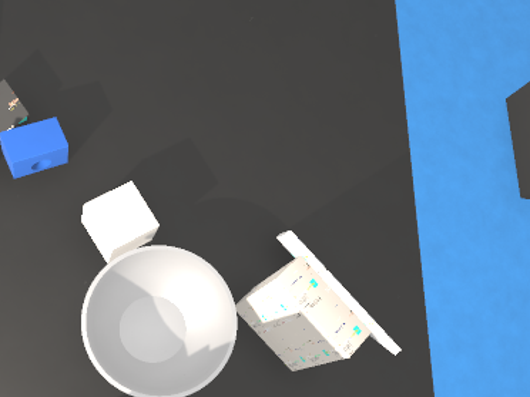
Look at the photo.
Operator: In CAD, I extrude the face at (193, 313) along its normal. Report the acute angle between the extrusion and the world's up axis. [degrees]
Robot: 45
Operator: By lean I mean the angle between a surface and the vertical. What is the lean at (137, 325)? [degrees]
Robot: 90
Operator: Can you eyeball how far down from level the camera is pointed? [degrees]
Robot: 62
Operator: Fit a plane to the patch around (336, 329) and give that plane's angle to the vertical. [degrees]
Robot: 89
